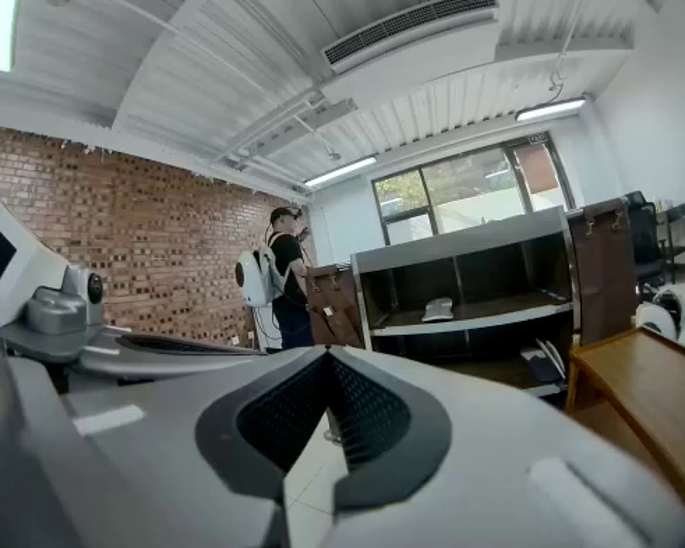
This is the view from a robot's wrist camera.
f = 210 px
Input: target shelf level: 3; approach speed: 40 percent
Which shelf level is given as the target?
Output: Level 3
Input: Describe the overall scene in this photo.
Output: A wide-angle view past a pale gripper with dark textured pads shows a bright room with a brick wall on the left and a white corrugated ceiling. A person in a dark cap and dark clothes, wearing a white pack on their back, stands beside a grey-topped shelf unit. Windows run along the far wall, and a brown wooden surface is at the right.
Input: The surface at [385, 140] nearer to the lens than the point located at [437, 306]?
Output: no
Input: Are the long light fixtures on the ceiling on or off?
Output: On
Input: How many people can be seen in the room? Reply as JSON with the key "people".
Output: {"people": 1}
